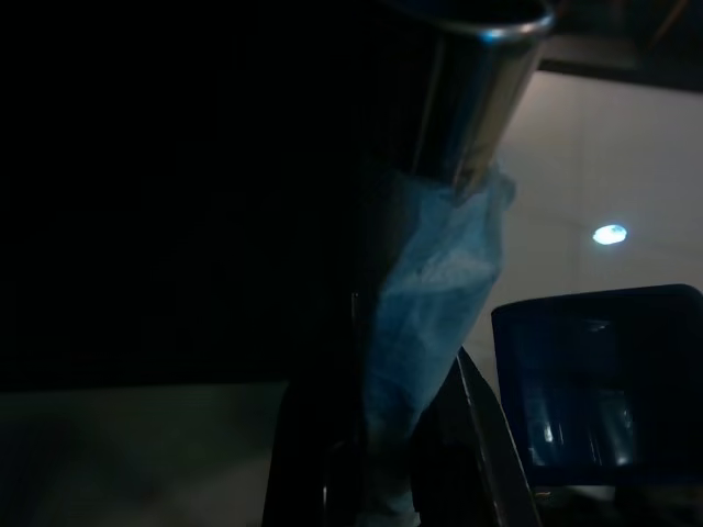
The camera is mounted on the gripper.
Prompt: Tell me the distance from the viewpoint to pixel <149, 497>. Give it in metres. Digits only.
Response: 0.795

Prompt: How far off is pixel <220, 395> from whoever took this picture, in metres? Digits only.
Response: 0.912

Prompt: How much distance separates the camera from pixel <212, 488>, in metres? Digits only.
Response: 0.804

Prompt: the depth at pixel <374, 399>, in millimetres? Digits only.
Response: 65

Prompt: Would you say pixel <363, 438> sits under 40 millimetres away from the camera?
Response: No.

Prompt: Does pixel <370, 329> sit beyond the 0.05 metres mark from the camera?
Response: Yes.

